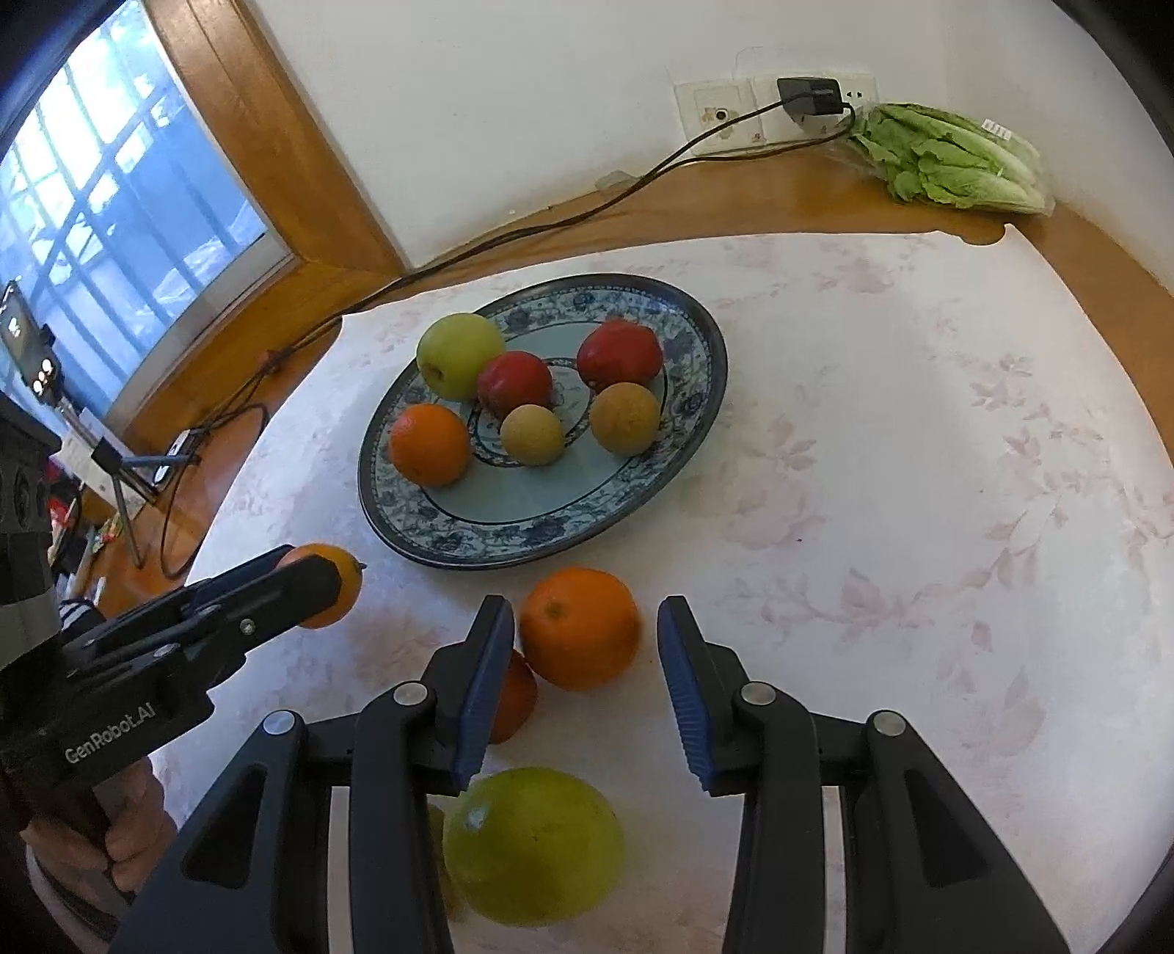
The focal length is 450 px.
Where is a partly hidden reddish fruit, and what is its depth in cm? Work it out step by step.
Position in the image: (621, 349)
Edges: (576, 358), (660, 346)
Size in the image = √((660 - 576)² + (358 - 346)²) = 85 px
Actual size ≈ 3.4 cm
Depth = focal length × actual size / size in the image = 450 × 3.4 / 85 = 18.0 cm
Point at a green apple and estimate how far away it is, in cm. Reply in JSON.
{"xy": [462, 343], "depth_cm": 19.3}
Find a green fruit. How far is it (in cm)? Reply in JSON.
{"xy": [532, 839], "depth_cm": 7.4}
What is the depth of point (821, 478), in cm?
14.4
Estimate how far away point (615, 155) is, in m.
0.371
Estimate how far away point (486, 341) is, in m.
0.197
